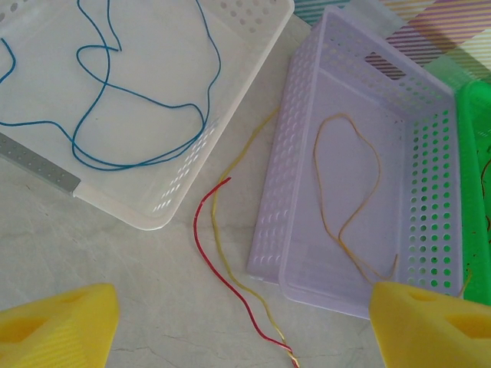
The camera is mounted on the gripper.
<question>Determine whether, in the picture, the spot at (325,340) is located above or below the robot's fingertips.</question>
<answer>below</answer>
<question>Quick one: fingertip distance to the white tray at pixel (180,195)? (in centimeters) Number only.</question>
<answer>14.5</answer>
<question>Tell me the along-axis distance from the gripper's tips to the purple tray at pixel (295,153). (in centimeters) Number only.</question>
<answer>22.1</answer>
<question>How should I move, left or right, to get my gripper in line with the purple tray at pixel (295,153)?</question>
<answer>right</answer>
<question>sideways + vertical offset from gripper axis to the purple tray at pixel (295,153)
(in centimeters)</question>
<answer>right: 5.5, then down: 3.3</answer>
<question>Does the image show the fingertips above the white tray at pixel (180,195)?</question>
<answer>no</answer>
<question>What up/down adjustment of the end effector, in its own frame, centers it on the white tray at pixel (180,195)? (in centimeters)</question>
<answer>down: 3.5</answer>
